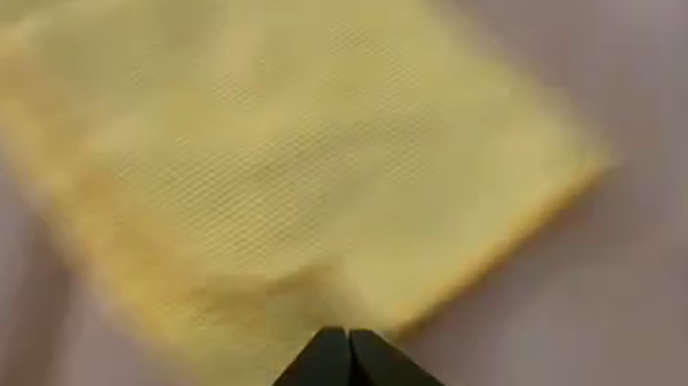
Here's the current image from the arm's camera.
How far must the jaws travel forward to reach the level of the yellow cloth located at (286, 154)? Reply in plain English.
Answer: In the pointing direction, the distance still to close between the jaws and the yellow cloth is 3.7in.
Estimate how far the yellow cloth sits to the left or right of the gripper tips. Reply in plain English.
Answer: The left/right displacement of the yellow cloth relative to the tool tip is 0.6in left.
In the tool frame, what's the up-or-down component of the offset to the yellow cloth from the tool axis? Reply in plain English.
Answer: In the wrist camera image, the vertical offset of the yellow cloth from the gripper's pointing line is 0.7in up.
